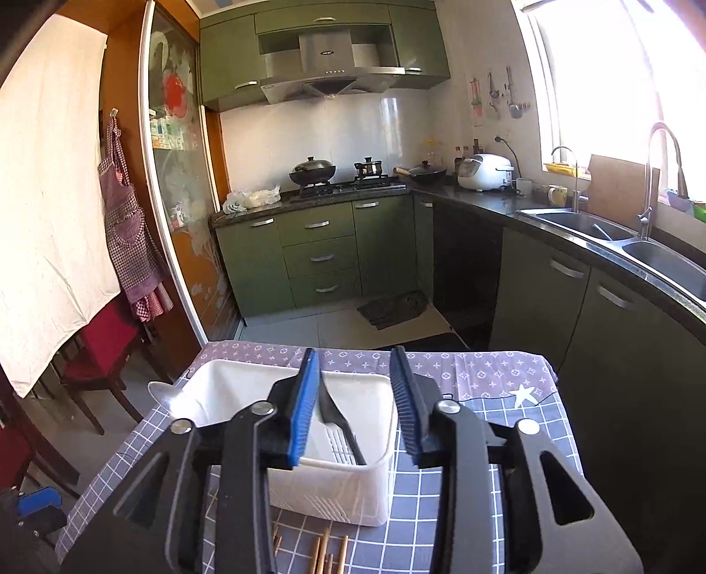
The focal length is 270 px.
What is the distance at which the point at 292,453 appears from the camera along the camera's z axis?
62mm

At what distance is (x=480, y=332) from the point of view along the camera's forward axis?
1.154 metres

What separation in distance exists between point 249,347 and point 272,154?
1.852 metres

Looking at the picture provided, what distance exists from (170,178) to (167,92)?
51.9cm

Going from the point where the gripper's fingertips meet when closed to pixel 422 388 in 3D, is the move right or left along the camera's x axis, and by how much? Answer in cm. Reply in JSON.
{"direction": "right", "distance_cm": 2.3}

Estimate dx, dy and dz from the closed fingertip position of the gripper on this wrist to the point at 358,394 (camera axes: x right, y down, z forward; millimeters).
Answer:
(4, 26, 28)

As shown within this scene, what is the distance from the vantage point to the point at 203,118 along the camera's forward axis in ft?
4.485

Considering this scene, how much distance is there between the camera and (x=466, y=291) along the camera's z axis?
1.228 meters

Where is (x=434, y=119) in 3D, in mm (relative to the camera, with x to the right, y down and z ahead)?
(695, -1422, 1854)

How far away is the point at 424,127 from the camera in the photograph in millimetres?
1918

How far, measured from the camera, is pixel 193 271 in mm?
1237

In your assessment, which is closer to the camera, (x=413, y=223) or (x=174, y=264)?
(x=174, y=264)

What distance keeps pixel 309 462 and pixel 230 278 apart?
5.815 feet

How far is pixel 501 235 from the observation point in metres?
0.853

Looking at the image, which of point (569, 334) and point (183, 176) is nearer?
point (569, 334)

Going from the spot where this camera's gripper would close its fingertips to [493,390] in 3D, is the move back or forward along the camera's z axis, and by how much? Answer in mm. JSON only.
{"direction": "forward", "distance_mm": 173}

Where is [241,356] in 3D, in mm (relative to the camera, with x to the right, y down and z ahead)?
(-190, 113, 439)

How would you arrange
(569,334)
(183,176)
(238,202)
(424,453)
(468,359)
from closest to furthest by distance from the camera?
(424,453), (468,359), (569,334), (183,176), (238,202)

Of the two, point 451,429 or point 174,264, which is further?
point 174,264

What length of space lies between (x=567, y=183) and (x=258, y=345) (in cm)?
144.2

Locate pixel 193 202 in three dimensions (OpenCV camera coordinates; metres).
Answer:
(-0.890, -0.503, 1.292)

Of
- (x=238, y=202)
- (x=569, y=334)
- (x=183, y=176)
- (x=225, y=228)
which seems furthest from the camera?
(x=238, y=202)

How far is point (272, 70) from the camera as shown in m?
1.511

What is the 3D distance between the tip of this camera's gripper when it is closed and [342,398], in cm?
4.5

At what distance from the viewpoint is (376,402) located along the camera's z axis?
0.492ft

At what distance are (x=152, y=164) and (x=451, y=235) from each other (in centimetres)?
142.0

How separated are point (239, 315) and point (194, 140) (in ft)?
4.116
